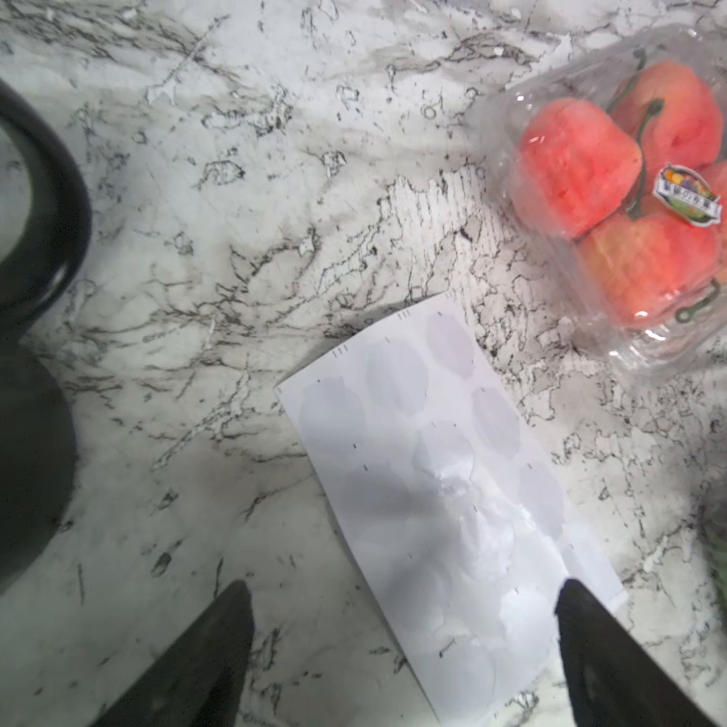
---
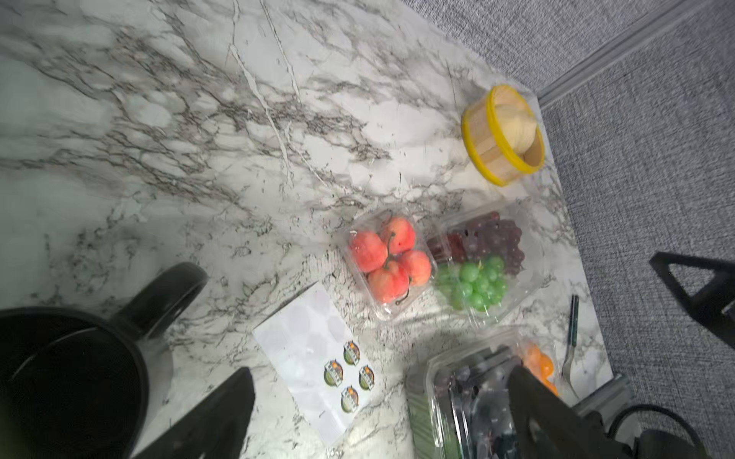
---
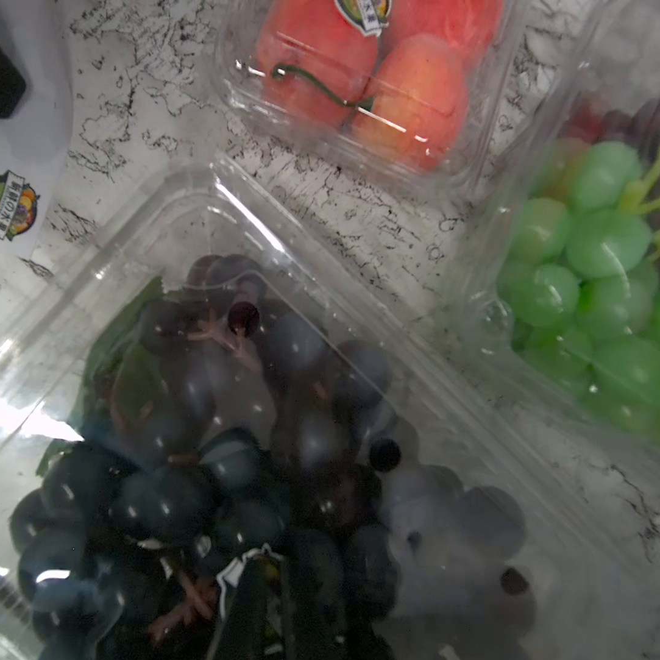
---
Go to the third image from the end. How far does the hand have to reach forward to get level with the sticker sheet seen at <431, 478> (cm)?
Moving straight along its axis, the tool tip reaches the level of the sticker sheet seen at <431, 478> after 4.1 cm.
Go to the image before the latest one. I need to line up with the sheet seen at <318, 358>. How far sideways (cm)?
Measured sideways from the fingers, the position of the sheet seen at <318, 358> is 5.3 cm to the left.
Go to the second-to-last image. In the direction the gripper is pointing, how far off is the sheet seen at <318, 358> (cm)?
Counting only the direction the gripper points, the sheet seen at <318, 358> is ahead of the jaw tips by 10.1 cm.
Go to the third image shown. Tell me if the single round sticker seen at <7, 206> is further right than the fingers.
No.
